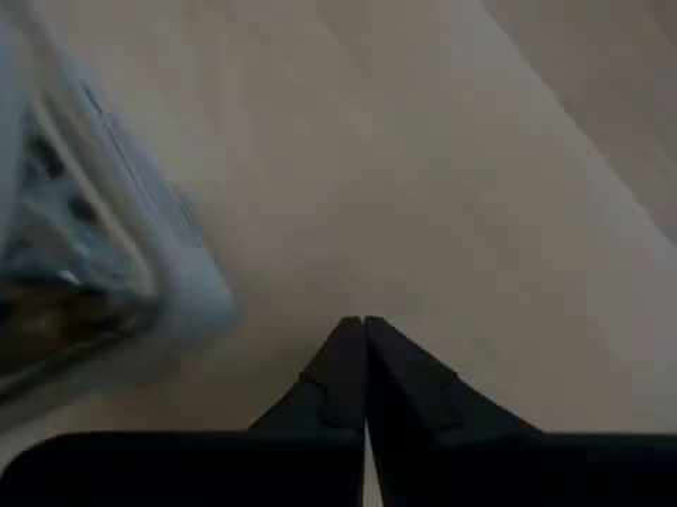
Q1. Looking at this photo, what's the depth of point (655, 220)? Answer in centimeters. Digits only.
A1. 13.6

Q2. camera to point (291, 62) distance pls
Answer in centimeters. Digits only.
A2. 12.7

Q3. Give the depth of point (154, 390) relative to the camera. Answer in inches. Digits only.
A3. 4.4

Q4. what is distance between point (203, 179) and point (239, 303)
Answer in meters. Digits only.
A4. 0.034

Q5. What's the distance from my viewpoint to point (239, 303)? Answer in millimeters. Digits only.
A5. 118

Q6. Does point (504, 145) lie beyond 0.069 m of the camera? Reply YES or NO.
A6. YES

